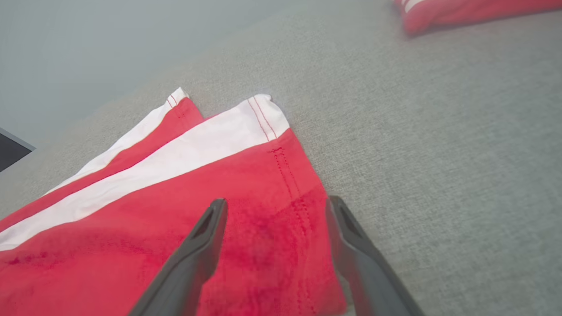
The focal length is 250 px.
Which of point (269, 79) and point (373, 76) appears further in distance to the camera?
point (269, 79)

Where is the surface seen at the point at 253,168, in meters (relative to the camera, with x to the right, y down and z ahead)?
(-0.018, 0.007, 0.154)

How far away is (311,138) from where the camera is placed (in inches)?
6.29

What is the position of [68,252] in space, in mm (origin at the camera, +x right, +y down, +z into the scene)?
(-152, 67, 161)

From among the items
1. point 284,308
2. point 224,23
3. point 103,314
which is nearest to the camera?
point 284,308

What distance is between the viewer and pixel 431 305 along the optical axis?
9.3 centimetres

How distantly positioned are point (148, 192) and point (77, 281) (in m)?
0.072

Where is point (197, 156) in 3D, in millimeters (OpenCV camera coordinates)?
(-61, -1, 177)

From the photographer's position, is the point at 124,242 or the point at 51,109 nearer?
the point at 124,242

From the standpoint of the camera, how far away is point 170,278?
67 millimetres

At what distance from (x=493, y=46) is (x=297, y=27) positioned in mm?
158

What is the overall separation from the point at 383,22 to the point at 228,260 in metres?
0.207

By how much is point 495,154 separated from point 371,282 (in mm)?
98

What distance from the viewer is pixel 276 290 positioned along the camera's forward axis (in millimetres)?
108

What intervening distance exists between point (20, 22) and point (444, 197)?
802mm

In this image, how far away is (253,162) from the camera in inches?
6.14

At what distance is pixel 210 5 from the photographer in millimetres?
547

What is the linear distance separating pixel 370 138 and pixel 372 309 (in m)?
0.103

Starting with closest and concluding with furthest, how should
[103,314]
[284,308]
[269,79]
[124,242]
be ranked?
[284,308]
[103,314]
[124,242]
[269,79]

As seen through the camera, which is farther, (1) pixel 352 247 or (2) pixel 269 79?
(2) pixel 269 79

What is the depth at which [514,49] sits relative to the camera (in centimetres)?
14.7

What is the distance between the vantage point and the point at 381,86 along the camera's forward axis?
163 mm

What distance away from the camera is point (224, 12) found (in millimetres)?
561
